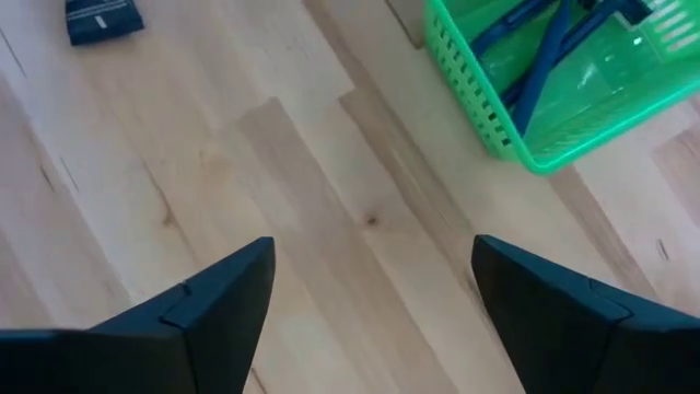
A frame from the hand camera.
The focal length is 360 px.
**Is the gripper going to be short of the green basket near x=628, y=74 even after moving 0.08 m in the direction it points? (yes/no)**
Yes

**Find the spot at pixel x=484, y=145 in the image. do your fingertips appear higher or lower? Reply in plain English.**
The fingertips are lower in the image.

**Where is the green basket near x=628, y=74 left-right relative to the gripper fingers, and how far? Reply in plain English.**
Measured left/right from the fingertips, the green basket near x=628, y=74 sits 0.161 m to the right.

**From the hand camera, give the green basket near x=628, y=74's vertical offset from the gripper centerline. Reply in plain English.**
According to the wrist camera, the green basket near x=628, y=74 sits relative to the claw's center line at 0.050 m up.

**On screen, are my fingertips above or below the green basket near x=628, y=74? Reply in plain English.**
In the image, the fingertips are below the green basket near x=628, y=74.

